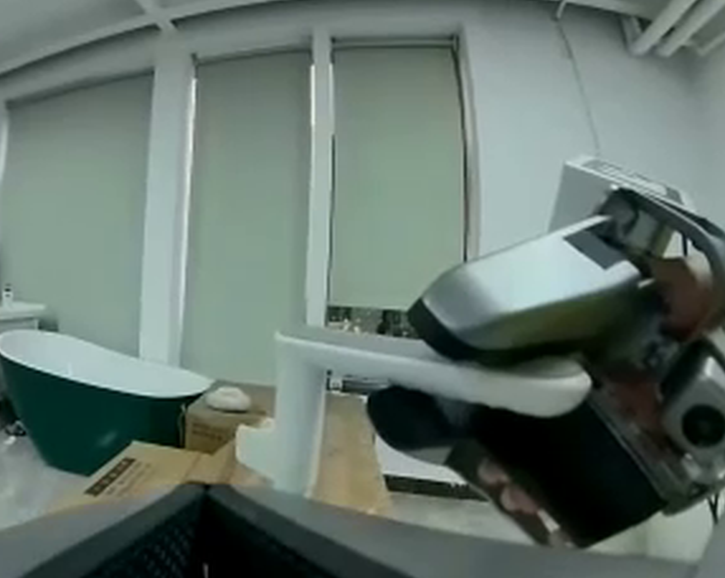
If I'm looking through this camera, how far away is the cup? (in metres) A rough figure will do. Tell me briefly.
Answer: I can't see the cup here.
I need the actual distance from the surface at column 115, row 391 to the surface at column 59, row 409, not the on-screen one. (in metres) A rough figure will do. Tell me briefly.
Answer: ~0.3m
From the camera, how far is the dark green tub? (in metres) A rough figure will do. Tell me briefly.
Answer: Roughly 1.4m from the viewpoint.
